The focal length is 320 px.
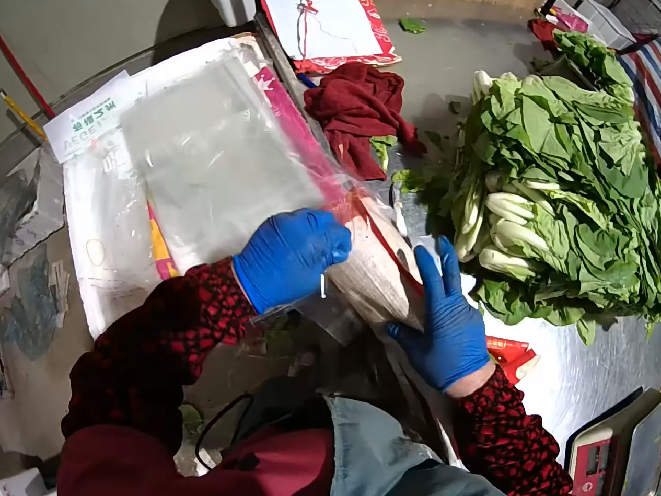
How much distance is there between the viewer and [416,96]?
24.01 inches

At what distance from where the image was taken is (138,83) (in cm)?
56.0

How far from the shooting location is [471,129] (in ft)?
1.471

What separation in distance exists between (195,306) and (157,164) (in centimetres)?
36.6

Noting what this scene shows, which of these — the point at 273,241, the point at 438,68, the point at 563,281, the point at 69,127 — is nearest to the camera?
the point at 273,241

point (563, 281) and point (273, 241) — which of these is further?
point (563, 281)

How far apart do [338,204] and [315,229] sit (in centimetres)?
8.4

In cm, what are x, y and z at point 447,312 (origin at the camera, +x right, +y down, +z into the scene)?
(11.5, 6.2, 29.7)

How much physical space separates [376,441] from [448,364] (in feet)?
0.336

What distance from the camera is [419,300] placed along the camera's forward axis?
1.073 feet

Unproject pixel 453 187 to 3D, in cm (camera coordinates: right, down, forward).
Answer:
(21.1, -10.7, 52.2)

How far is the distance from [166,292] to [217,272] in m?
0.053

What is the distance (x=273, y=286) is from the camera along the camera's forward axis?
0.283 metres

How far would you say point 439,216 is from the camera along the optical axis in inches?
20.88

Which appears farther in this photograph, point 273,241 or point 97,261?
point 97,261

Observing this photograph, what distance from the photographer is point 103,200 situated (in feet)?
1.594

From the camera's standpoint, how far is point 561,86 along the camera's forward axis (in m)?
0.426

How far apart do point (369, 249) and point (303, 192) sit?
185 millimetres

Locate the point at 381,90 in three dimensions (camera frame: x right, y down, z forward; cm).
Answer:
(9.9, -30.9, 56.9)

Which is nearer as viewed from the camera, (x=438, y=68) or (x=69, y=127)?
(x=69, y=127)

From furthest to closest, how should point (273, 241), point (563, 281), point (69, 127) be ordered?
point (69, 127)
point (563, 281)
point (273, 241)

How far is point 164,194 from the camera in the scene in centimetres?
48.9

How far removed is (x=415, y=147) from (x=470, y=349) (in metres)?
0.396
